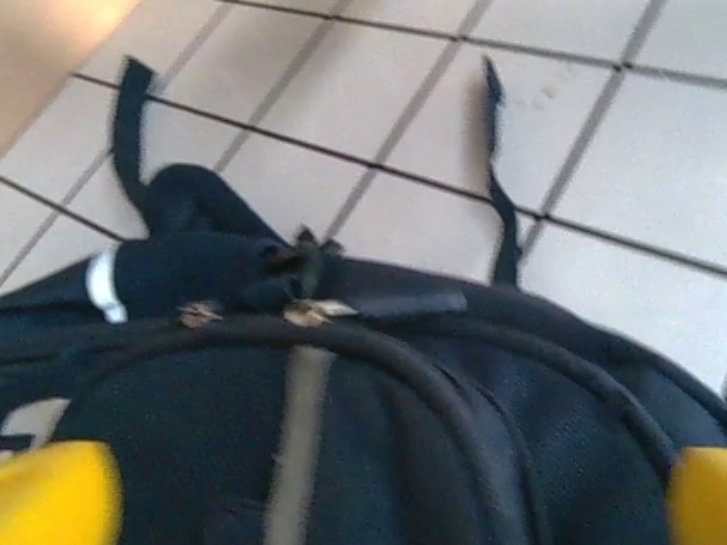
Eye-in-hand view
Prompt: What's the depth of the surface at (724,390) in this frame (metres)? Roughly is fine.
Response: around 0.26 metres

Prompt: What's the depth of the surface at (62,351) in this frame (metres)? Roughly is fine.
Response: around 0.26 metres

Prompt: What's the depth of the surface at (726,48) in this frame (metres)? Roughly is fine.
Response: around 0.33 metres

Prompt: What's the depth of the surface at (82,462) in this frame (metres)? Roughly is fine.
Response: around 0.09 metres

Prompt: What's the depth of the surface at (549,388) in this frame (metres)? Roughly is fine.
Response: around 0.16 metres

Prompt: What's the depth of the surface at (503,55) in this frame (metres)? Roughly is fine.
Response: around 0.38 metres

